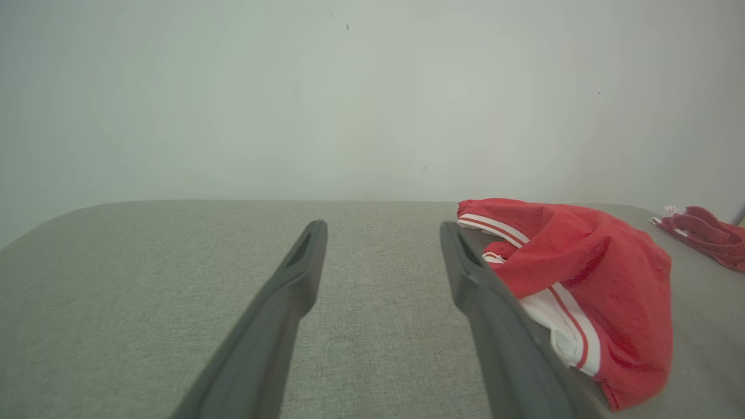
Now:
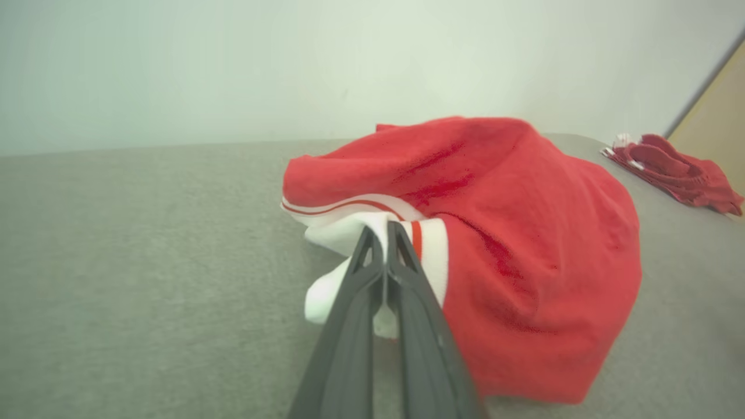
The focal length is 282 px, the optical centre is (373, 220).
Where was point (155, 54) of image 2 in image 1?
[304, 141]
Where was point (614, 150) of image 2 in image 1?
[662, 219]
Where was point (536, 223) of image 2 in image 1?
[552, 250]
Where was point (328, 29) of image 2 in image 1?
[417, 125]
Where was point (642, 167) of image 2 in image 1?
[687, 235]
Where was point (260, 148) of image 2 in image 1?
[373, 205]
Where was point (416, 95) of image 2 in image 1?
[481, 170]
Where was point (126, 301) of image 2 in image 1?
[324, 277]
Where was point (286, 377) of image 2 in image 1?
[410, 322]
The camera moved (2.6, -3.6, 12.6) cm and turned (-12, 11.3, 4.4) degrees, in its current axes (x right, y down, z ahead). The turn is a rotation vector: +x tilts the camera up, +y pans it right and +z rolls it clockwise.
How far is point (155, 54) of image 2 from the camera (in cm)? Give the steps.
Match in image 1: (304, 141)
Lens distortion: too large to triangulate
Estimated depth ≈ 34.6 cm
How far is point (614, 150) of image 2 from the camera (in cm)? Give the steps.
Match in image 1: (662, 219)
Lens distortion: too large to triangulate
Estimated depth ≈ 43.9 cm
